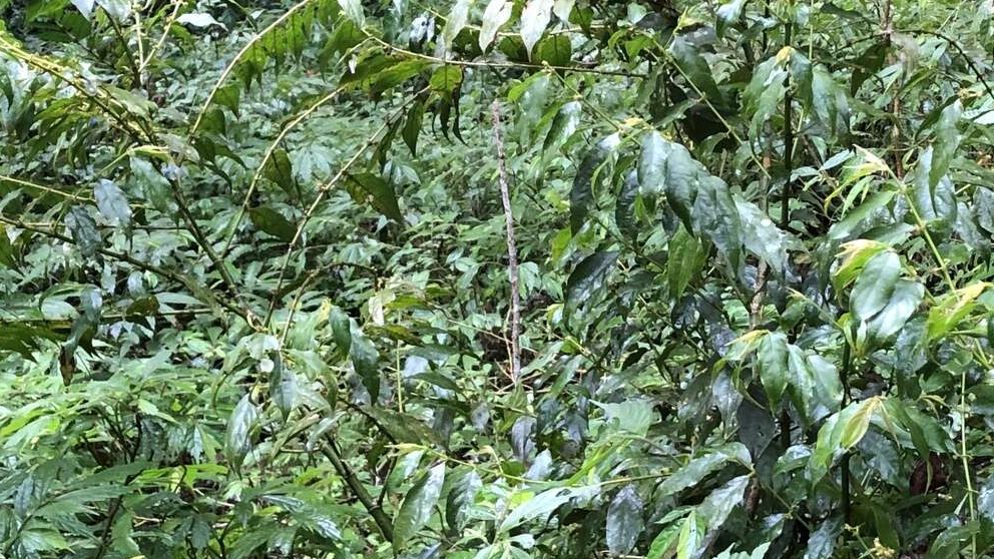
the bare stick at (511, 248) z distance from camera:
2.301 meters
